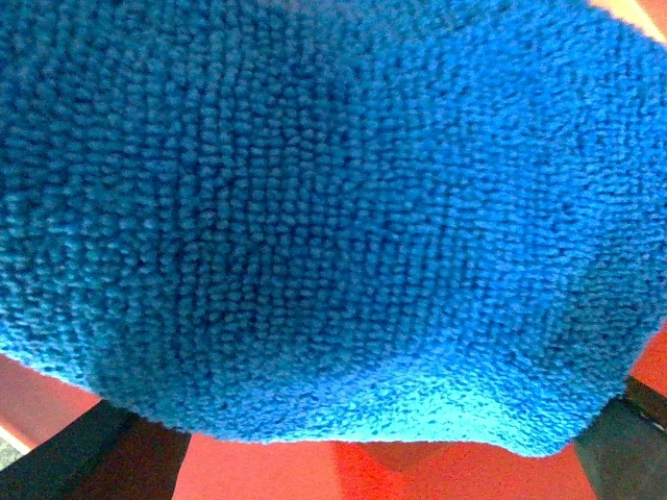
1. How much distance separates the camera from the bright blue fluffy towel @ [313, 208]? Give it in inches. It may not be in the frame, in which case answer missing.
2.4 in
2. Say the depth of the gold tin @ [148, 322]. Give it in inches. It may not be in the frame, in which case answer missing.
missing
